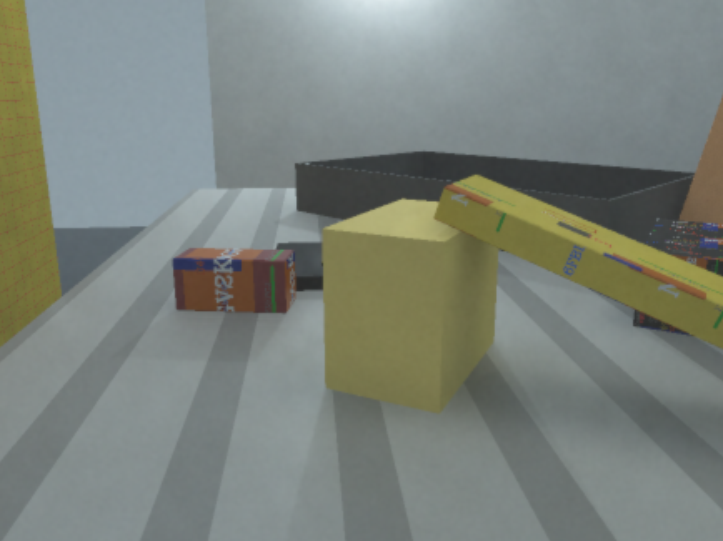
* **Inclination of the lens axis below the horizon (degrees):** 16
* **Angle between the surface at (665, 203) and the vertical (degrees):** 0
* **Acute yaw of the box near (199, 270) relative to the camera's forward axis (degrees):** 84
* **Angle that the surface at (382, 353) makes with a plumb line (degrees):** 0
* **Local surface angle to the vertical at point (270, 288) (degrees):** 0
